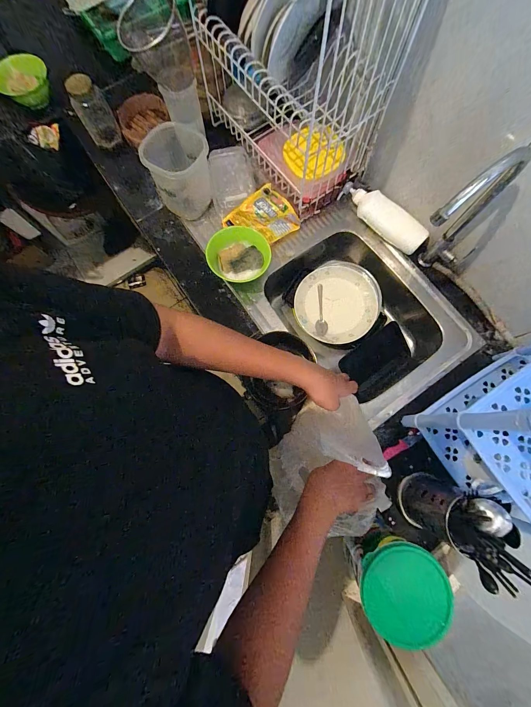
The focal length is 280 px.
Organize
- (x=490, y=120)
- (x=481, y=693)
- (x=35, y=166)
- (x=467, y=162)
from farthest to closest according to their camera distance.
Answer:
(x=35, y=166)
(x=467, y=162)
(x=490, y=120)
(x=481, y=693)

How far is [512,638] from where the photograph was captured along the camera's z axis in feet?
1.289

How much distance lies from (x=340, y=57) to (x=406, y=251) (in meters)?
0.418

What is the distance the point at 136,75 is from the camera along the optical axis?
2.911ft

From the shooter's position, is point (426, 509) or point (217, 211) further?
point (217, 211)

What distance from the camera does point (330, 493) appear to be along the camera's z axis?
0.454 metres

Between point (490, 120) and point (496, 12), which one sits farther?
point (490, 120)

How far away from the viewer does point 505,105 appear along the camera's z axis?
1.569 ft

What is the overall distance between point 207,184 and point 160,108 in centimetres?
31.0

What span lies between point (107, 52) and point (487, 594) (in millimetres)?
1669

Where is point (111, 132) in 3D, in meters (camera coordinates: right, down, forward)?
(-0.436, -0.628, 0.795)

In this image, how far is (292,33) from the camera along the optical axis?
56.4 cm

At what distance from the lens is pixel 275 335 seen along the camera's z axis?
0.621 metres

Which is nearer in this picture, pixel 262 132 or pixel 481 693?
pixel 481 693

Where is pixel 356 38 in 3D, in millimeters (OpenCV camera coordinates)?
(149, -515, 458)

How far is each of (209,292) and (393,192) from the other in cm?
53.7

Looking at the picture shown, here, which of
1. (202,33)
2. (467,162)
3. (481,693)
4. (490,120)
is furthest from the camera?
(202,33)

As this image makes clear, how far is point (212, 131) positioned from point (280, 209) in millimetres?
402

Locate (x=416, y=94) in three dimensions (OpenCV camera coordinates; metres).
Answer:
(0.289, -0.497, 0.537)

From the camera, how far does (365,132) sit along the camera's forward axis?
0.634m

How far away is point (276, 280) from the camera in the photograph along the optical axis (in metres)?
0.892

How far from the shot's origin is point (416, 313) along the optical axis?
0.799 m

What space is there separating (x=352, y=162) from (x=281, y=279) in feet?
1.151
